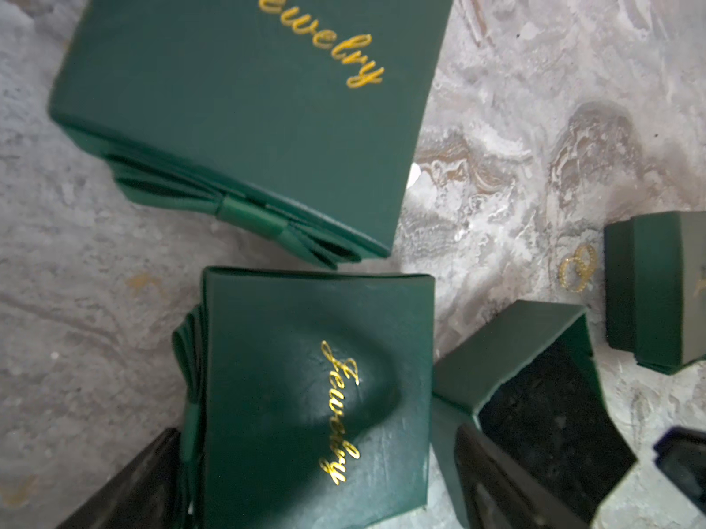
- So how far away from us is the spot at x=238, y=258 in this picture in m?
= 0.099
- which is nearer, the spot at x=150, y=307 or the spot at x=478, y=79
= spot at x=150, y=307
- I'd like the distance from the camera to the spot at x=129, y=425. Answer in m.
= 0.083
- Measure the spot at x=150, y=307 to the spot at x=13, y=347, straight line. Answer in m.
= 0.034
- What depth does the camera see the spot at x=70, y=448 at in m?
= 0.075
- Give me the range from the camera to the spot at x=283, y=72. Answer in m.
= 0.070
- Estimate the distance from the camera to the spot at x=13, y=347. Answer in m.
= 0.069
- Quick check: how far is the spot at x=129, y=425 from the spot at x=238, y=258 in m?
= 0.058
